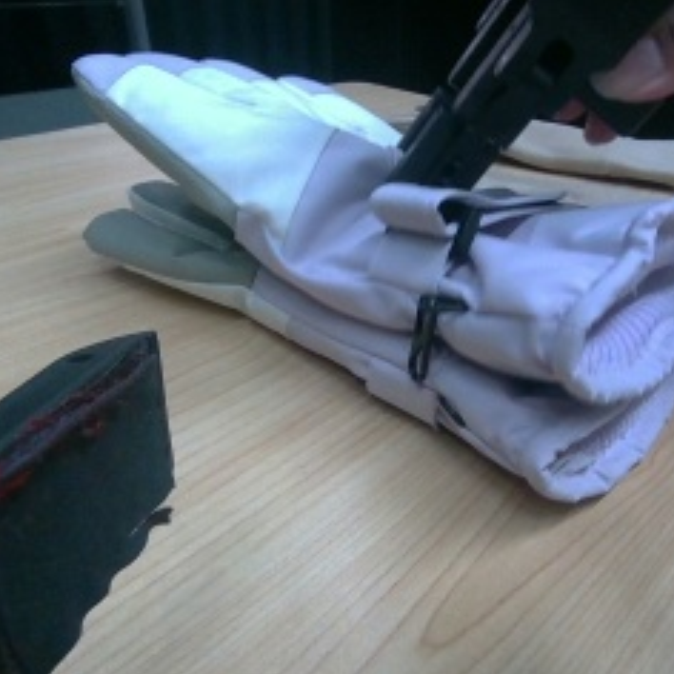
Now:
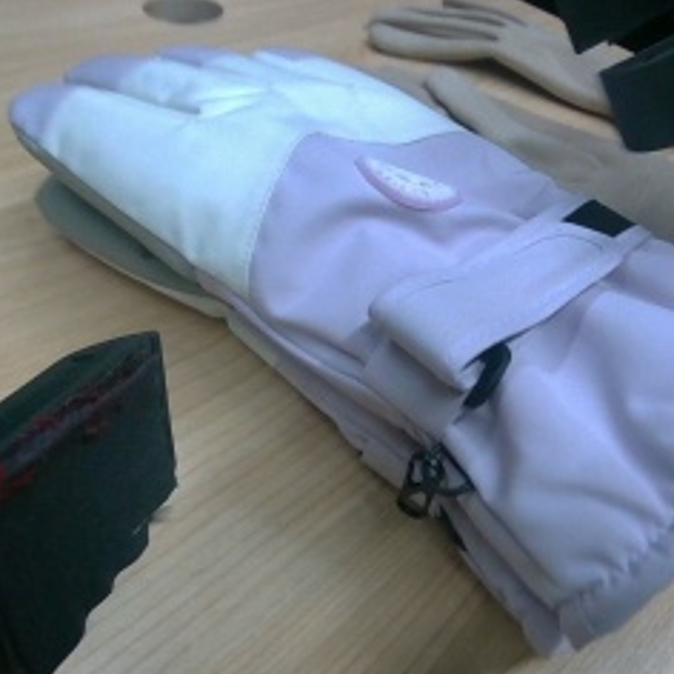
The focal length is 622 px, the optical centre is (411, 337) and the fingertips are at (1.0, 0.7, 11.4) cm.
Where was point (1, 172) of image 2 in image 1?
[44, 250]
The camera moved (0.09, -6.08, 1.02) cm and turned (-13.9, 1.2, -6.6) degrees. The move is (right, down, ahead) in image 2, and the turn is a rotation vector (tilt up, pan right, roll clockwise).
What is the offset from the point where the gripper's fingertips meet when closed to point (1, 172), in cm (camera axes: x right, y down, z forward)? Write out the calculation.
Same point in image 1: (44, 250)
Lens distortion: small
Corrected for the turn = (44, 250) rotated by (13.9, -1.2, 6.6) degrees = (20, 38)
Shift in y = 38 - 172 = -134 px
Pixels from centre = 38 - 337 = -299 px
Depth = (focal length · move down - pixels from centre · move ahead) / shift = (622 · (-6.08) - (-299) · 1.02) / (-134) = (-3781.76 - (-304.98)) / (-134) = -3476.78 / (-134) = 25.9 cm
Right of the camera ≈ -17.2 cm
Down from the camera ≈ -7.0 cm
From the fingertips = (right, down, depth) - fingertips = (-17.2, -7.0, 25.9) - (1.0, 0.7, 11.4) = (-18.2, -7.7, 14.5) cm
Between the fingers? no
